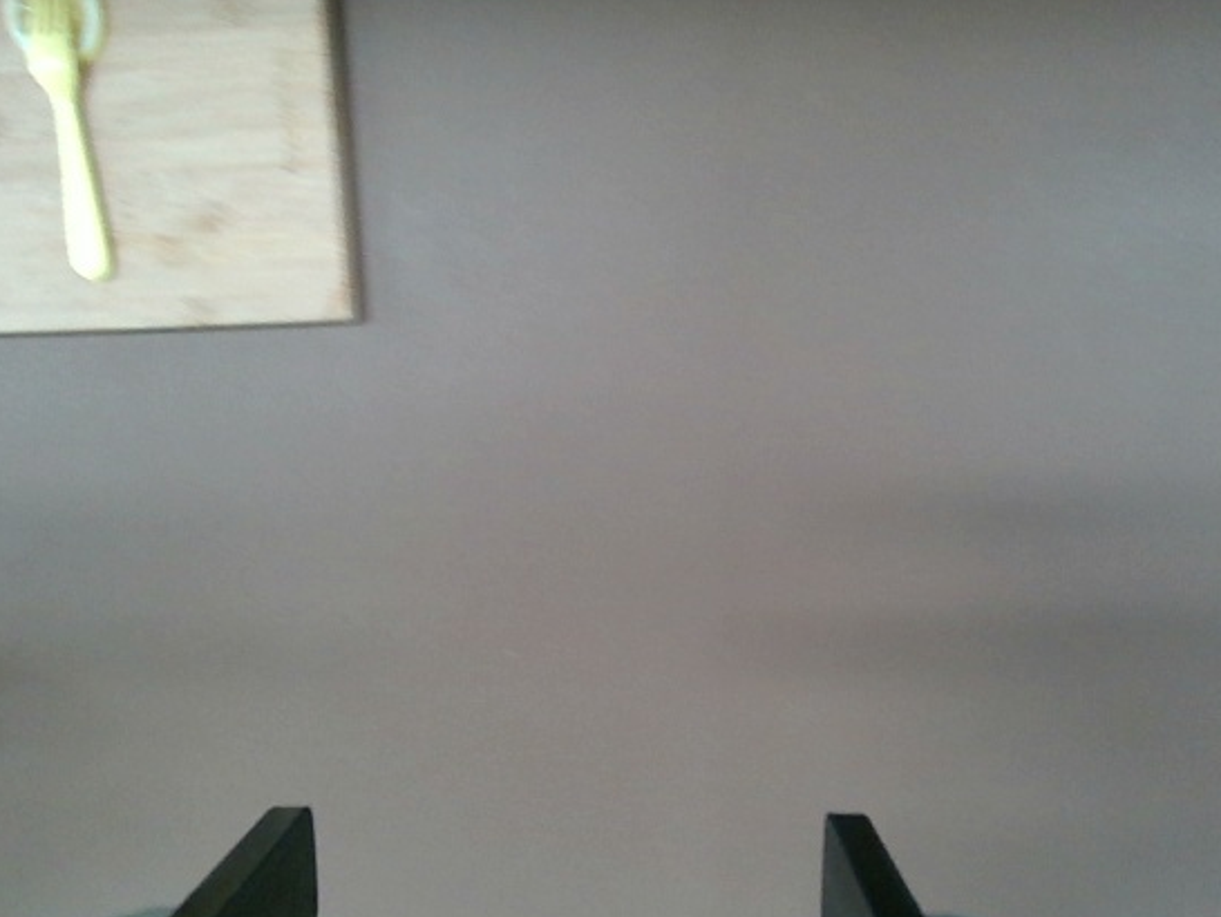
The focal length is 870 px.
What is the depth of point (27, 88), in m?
0.52
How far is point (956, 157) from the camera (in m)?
0.50
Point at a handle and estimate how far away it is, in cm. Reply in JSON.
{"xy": [86, 227], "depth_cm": 52.8}
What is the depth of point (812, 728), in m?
0.57
